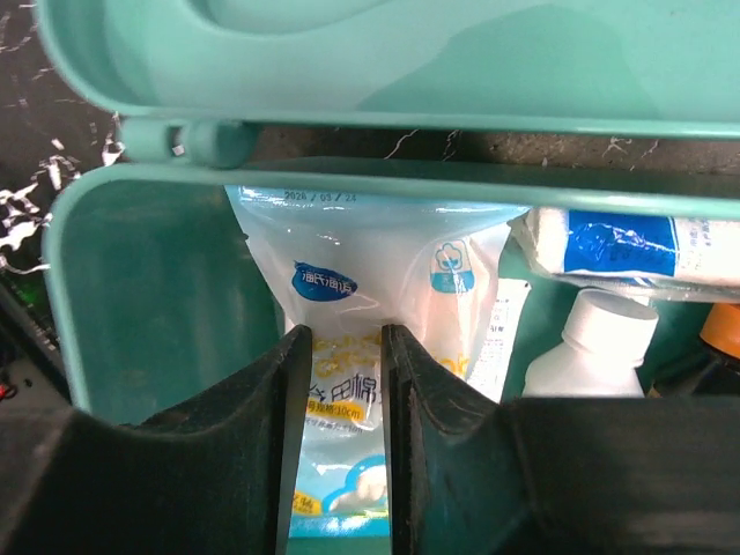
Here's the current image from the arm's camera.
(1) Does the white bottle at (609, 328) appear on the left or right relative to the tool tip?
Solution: right
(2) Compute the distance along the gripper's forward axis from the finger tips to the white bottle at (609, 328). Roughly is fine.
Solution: 6 mm
